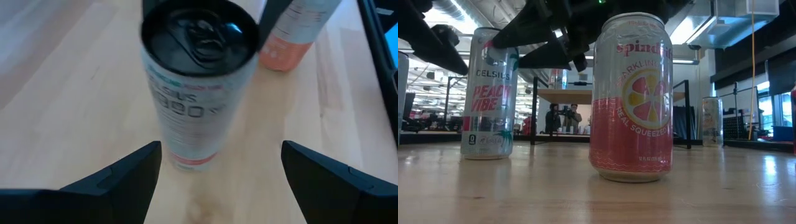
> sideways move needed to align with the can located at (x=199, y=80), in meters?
0.011 m left
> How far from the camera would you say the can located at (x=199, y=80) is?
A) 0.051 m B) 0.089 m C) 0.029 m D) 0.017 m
B
